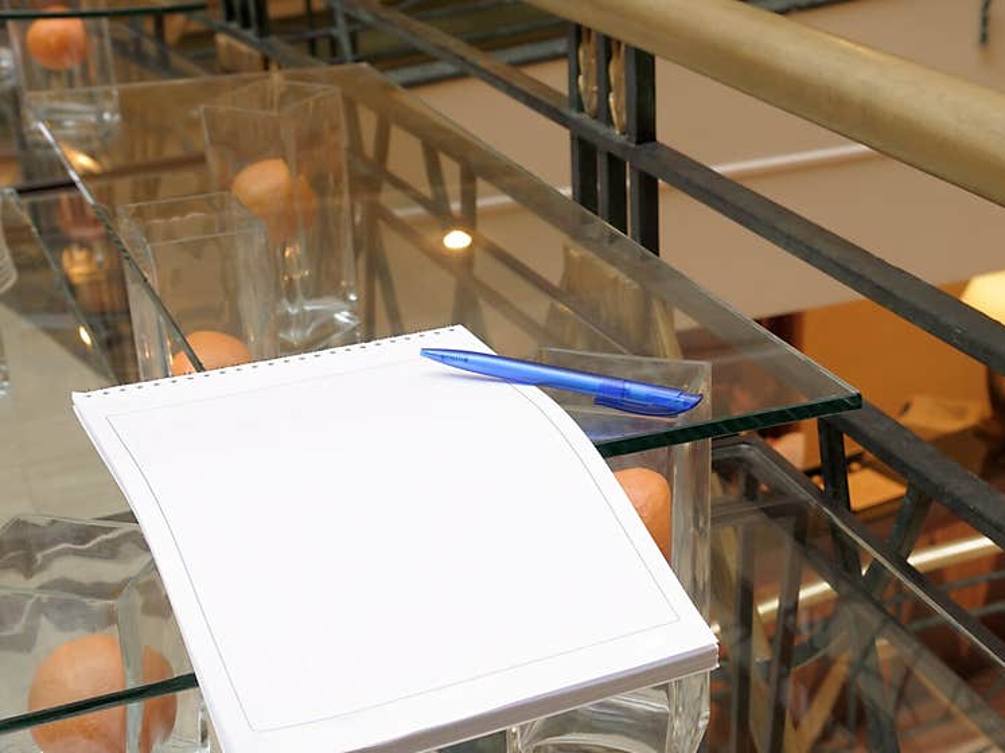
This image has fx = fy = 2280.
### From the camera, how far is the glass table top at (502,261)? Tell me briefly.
Maybe 1.400 metres.

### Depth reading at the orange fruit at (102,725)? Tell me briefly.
Close to 1.102 metres.

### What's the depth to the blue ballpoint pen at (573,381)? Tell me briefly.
1.115 metres.

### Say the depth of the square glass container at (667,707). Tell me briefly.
Maybe 1.236 metres.

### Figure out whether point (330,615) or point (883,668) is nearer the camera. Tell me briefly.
point (330,615)

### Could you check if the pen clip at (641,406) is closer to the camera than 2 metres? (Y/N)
Y.

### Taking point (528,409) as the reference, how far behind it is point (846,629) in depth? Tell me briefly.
0.172 metres.

